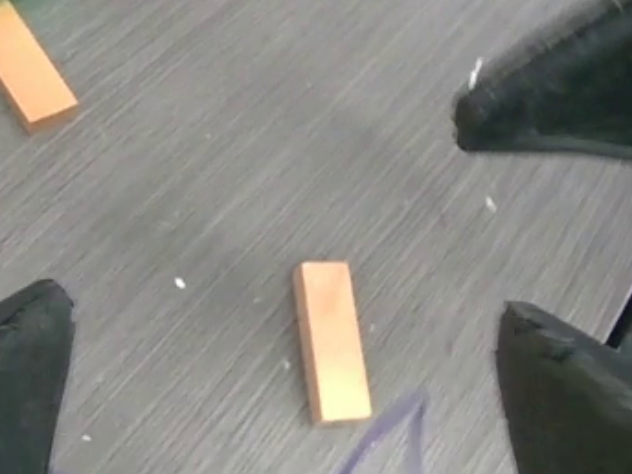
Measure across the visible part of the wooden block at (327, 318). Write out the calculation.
Actual span ≈ 7.4 cm
Edge pixels: (320, 262), (342, 419)
Apparent span = √((342 − 320)² + (419 − 262)²) = 159 px
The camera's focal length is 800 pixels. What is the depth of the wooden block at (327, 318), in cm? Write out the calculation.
Depth = focal length × actual span ÷ apparent span = 800 × 7.4 ÷ 159 = 37.2 cm
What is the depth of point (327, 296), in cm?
37.7
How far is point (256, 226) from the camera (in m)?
0.396
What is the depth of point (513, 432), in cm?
13.4
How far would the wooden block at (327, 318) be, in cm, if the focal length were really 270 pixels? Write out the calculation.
Depth = focal length × actual span ÷ apparent span = 270 × 7.4 ÷ 159 = 12.6 cm
